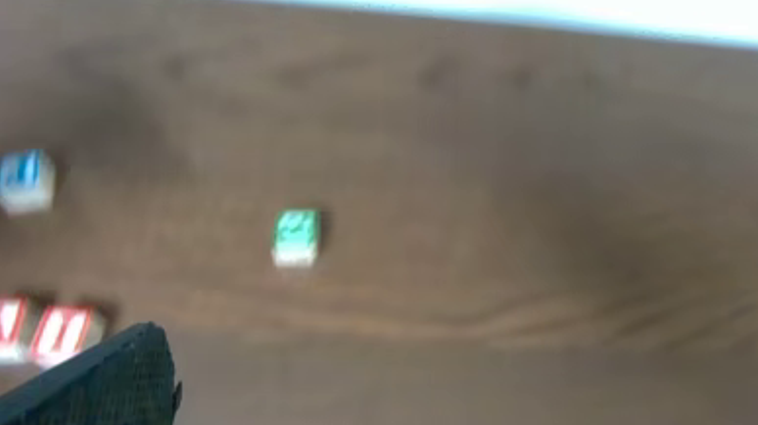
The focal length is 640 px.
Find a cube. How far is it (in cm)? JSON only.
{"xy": [28, 171], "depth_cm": 48.6}
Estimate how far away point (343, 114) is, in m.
0.594
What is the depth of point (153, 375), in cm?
9.0
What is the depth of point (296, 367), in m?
0.464
